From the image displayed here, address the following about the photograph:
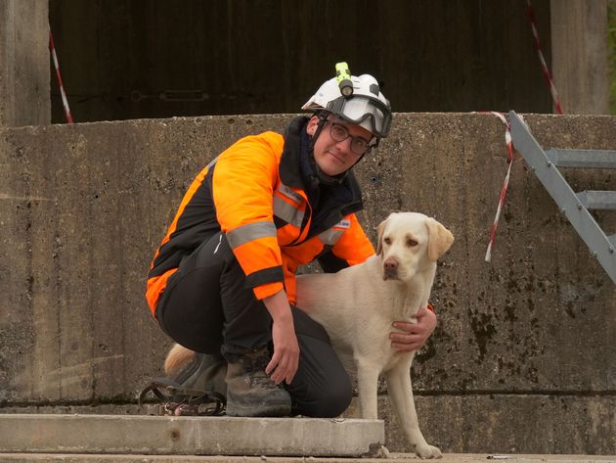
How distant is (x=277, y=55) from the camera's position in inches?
1117

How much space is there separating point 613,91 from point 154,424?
451 inches

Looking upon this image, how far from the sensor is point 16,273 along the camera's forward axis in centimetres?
1381

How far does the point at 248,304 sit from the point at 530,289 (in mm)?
4733

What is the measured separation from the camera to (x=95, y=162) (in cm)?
1380

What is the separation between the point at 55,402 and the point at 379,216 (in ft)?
6.55

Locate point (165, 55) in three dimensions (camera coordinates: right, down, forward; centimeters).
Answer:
(-156, -193, 2822)

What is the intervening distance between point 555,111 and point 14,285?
6.44 metres

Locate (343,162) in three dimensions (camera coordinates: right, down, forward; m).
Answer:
(0.13, -0.26, 9.58)

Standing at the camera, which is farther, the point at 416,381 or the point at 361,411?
the point at 416,381

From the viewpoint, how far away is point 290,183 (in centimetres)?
945

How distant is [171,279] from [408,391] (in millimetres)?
1111

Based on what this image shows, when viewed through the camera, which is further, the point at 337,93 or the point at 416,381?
the point at 416,381

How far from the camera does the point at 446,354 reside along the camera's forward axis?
44.3 ft

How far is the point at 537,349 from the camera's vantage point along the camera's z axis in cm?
1357

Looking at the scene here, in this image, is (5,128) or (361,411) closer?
(361,411)

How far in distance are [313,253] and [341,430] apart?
1.74 metres

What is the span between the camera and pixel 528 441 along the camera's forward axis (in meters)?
13.5

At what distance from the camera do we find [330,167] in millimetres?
9523

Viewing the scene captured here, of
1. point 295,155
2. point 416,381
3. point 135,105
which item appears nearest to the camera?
point 295,155

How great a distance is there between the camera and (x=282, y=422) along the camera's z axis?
8.51 meters

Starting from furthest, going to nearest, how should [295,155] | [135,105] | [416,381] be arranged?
[135,105], [416,381], [295,155]
